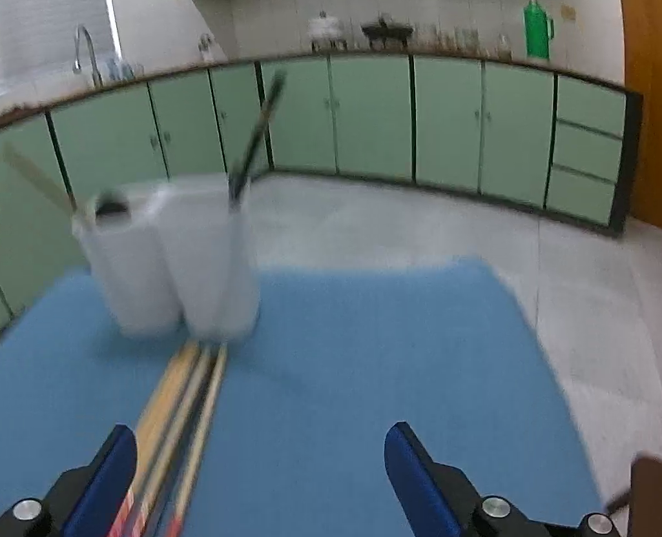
Tell me how far into the scene pixel [48, 68] sits, measured from the camera.
[1] 1.1 m
[2] 1.5 m
Answer: [2] 1.5 m
What's the extra depth of pixel [120, 159] beyond pixel [402, 463]?
[1] 0.4 m
[2] 1.4 m
[3] 0.2 m
[4] 0.8 m
Answer: [2] 1.4 m
Tell me the distance from the viewpoint to pixel [118, 71].
[1] 1.9 m
[2] 0.3 m
[3] 0.5 m
[4] 1.0 m
Answer: [1] 1.9 m
In this image, which is closer: pixel [462, 46] or pixel [19, 370]?
[1] pixel [19, 370]
[2] pixel [462, 46]
Answer: [1] pixel [19, 370]
What depth does the camera see pixel [268, 372] at?
[1] 0.3 m
[2] 0.6 m
Answer: [1] 0.3 m
Determine the distance from pixel [268, 372] to pixel [48, 68].
[1] 0.5 m
[2] 2.2 m
[3] 0.2 m
[4] 1.0 m
Answer: [2] 2.2 m
Based on this photo, what's the distance between pixel [118, 71] and pixel [402, 463]?
[1] 4.8 m
[2] 9.3 m
[3] 1.3 m
[4] 2.5 m
Answer: [4] 2.5 m
